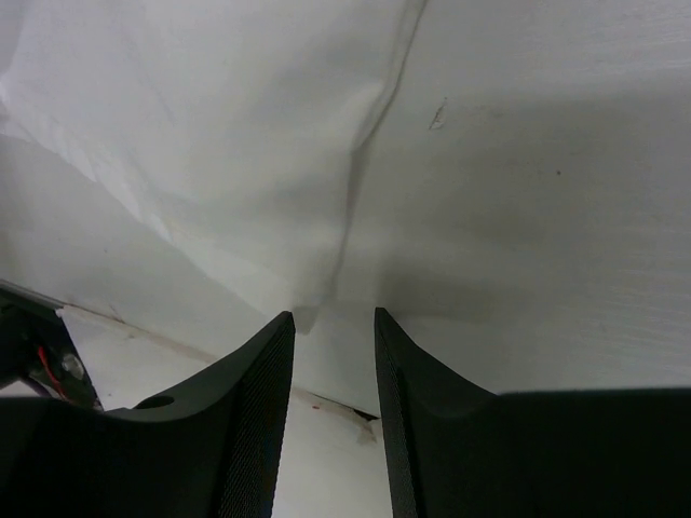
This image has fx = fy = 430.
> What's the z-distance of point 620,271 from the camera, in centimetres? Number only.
10.3
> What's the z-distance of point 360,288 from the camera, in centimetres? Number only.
15.2
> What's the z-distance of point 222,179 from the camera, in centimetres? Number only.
17.1
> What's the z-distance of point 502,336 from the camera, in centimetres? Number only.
12.8
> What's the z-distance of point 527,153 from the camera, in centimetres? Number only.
10.5
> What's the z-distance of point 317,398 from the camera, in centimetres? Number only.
18.8
